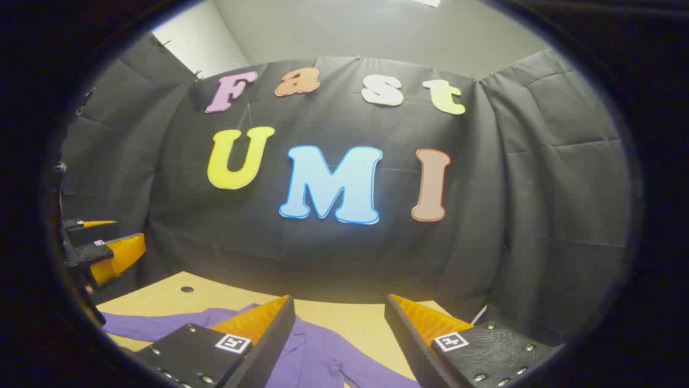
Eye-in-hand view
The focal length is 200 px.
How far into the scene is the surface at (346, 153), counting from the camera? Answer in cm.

69.8

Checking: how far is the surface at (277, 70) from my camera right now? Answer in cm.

83.6

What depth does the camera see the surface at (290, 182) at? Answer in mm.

686

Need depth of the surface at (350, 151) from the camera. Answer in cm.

68.7

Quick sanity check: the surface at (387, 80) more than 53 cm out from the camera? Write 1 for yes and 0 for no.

1

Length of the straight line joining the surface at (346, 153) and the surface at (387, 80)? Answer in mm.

527

